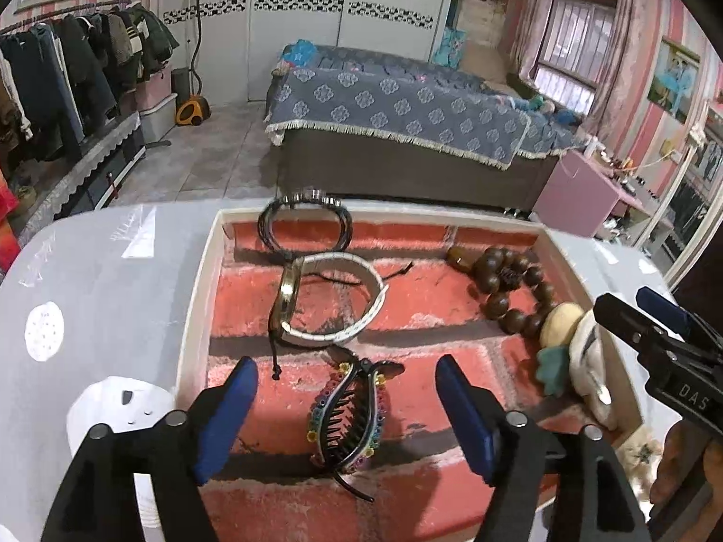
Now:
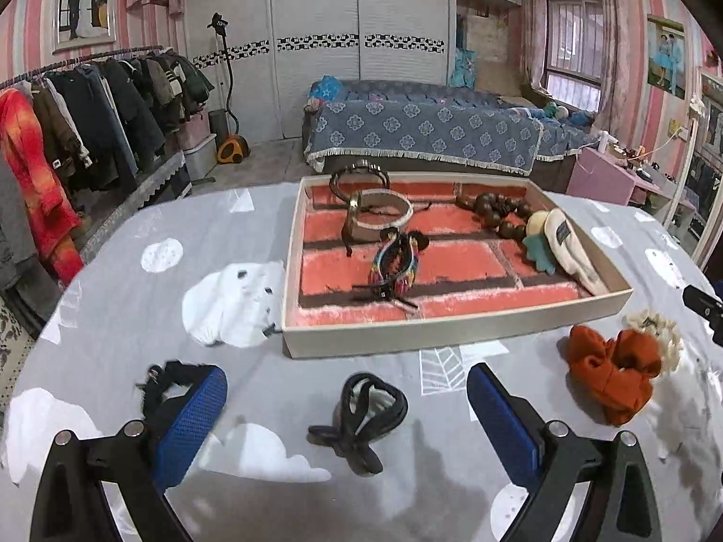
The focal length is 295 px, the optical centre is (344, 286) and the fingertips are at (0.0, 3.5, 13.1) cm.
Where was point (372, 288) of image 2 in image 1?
[308, 461]
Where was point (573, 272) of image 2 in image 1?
[584, 394]
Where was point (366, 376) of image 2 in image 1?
out of view
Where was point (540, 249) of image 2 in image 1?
[556, 366]
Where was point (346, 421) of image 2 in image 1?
out of view
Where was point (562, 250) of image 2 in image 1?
[582, 370]
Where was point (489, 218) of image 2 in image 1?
[494, 303]
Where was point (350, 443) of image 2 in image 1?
out of view
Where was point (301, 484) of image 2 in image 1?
out of view
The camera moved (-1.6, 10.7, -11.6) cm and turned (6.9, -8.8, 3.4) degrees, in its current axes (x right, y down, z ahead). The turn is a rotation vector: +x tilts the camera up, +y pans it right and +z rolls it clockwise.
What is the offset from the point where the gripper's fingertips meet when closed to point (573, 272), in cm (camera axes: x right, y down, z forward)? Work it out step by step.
In image 1: (584, 394)
Lens distortion: too large to triangulate
Depth by eye ≈ 24.0 cm
Right of the camera ≈ 24.1 cm
Down from the camera ≈ -1.4 cm
From the fingertips = (right, down, depth) - fingertips = (24.1, -1.4, 24.0) - (0.0, 3.5, 13.1) = (24.1, -4.9, 10.9) cm
Between the fingers? no
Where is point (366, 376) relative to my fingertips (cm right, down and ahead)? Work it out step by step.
In image 1: out of view, so can't triangulate
Depth by eye ≈ 14.8 cm
Right of the camera ≈ 1.1 cm
Down from the camera ≈ 4.7 cm
From the fingertips = (right, down, depth) - fingertips = (1.1, 4.7, 14.8) - (0.0, 3.5, 13.1) = (1.1, 1.2, 1.7) cm
Between the fingers? maybe
